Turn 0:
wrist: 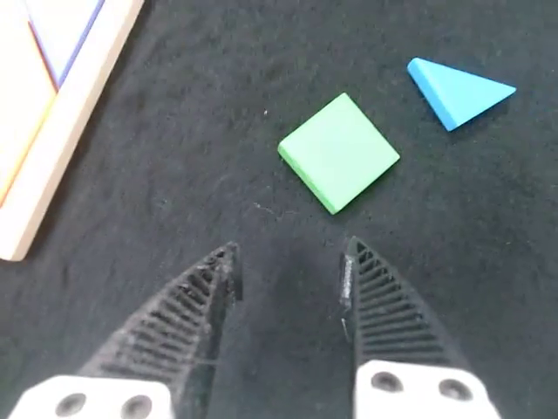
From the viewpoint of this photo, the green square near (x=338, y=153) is 15.6 cm away.
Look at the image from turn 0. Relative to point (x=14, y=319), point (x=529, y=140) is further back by 3.4 cm.
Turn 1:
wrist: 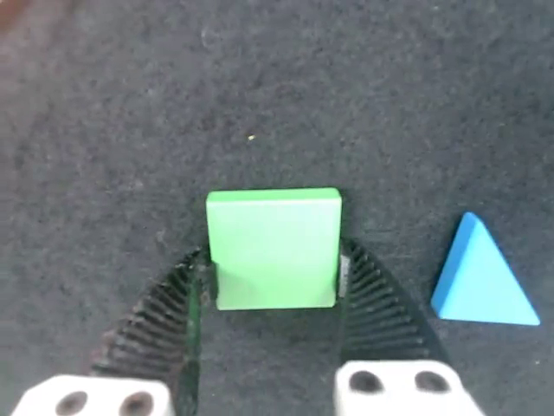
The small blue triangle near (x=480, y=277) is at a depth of 12.1 cm.
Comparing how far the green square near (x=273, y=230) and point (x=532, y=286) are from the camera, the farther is point (x=532, y=286).
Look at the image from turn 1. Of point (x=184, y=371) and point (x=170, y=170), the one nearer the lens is point (x=184, y=371).
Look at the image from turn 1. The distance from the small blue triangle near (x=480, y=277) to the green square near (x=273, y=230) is 6.8 cm.
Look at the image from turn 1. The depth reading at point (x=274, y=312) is 13.4 cm.
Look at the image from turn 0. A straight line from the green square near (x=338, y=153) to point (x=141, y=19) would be 9.8 cm long.
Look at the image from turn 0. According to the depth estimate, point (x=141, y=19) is 16.4 cm from the camera.
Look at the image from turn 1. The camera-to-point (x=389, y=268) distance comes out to 12.7 cm.
